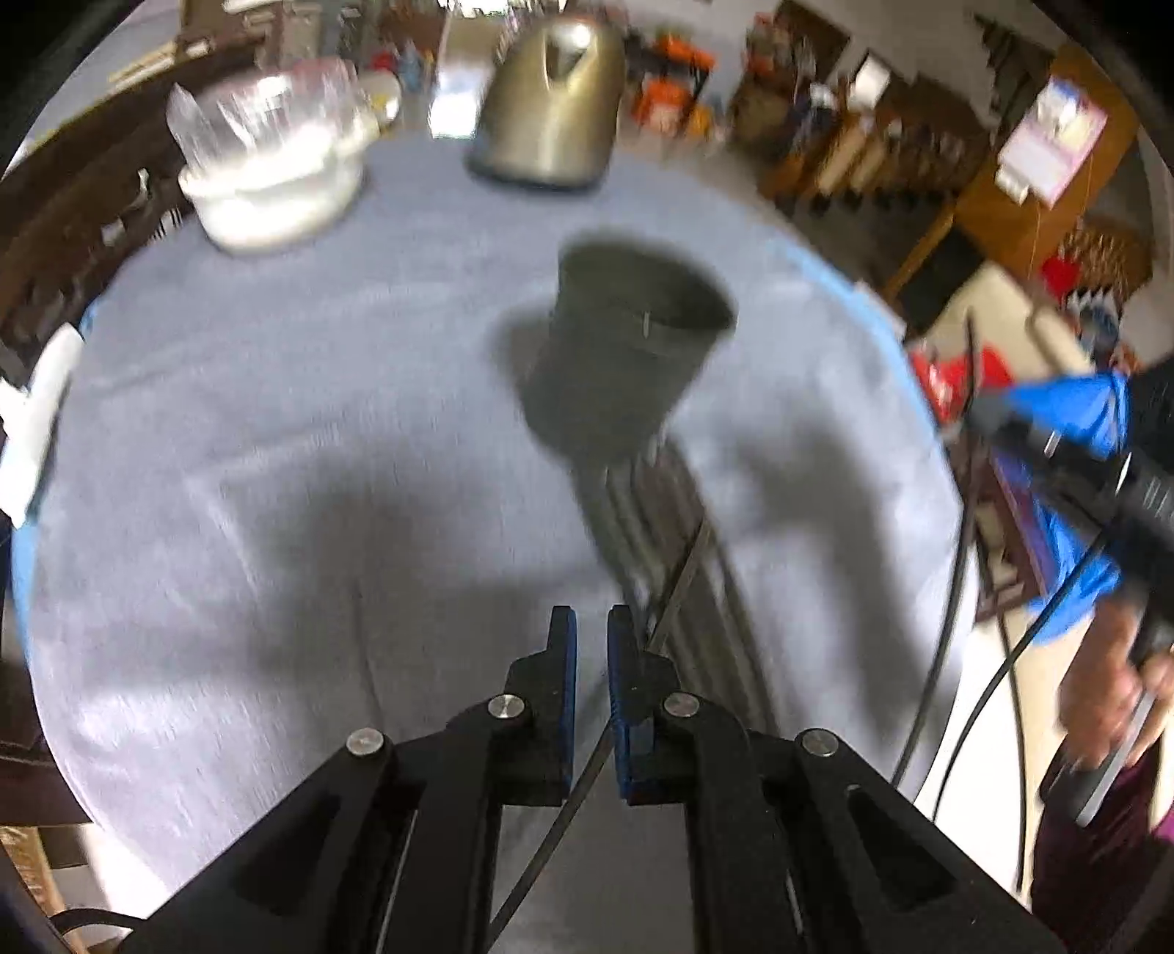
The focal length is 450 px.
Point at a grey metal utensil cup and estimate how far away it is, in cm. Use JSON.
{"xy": [642, 289], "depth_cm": 19.6}
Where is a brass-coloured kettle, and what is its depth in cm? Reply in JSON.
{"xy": [540, 124], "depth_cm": 32.4}
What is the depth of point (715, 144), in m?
3.288
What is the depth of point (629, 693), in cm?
8.8
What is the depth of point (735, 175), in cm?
294.4
